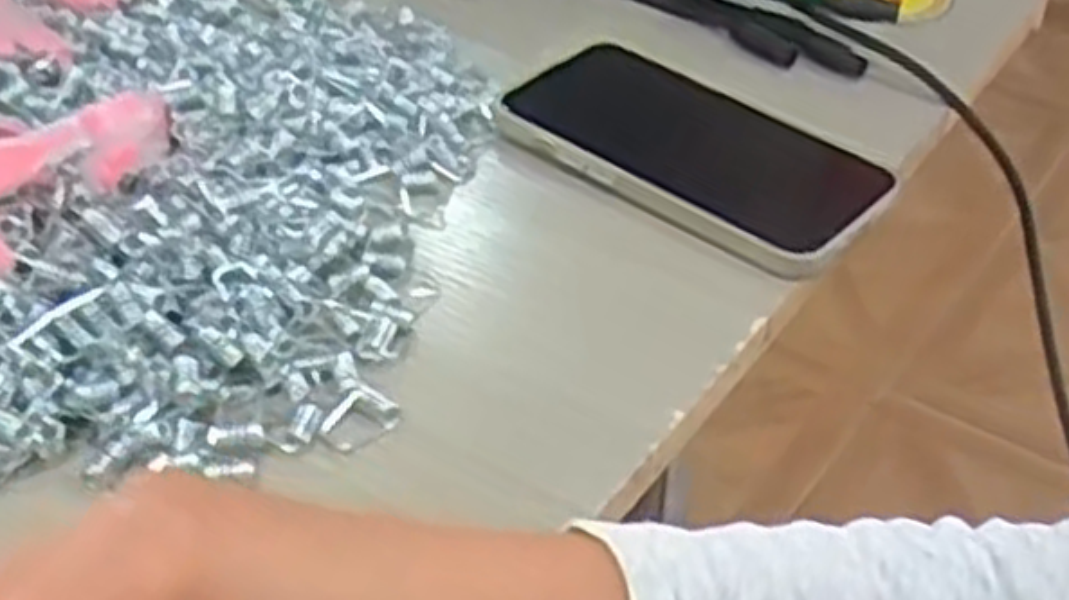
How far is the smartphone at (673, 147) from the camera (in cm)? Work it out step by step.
Edges: (525, 81), (858, 233)
Actual size across the view ≈ 14.0 cm
Size in pixels = sqrt((858 - 525)^2 + (233 - 81)^2) = 366 px
Focal length ≈ 1260 px
Distance from the camera = focal length * actual size / size in pixels = 1260 * 14.0 / 366 = 48.2 cm
